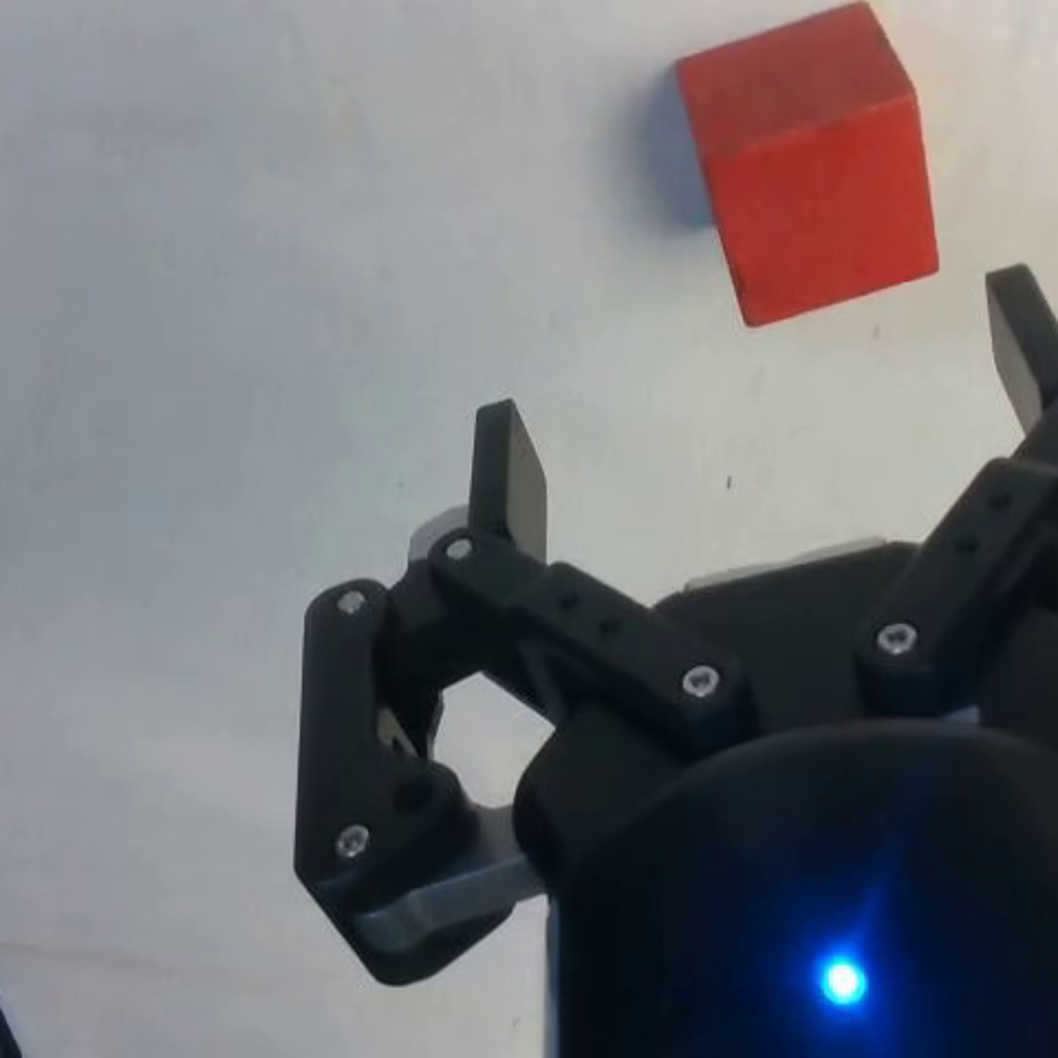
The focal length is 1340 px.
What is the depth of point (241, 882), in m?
0.574
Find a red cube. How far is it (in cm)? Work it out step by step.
Position in the image: (803, 109)
Edges: (711, 193), (920, 130)
Span in the image = √((920 - 711)² + (193 - 130)²) = 218 px
Actual span ≈ 4.7 cm
Distance from the camera = focal length × actual span / span in the image = 1340 × 4.7 / 218 = 28.9 cm
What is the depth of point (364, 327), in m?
0.384
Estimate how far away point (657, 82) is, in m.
0.341
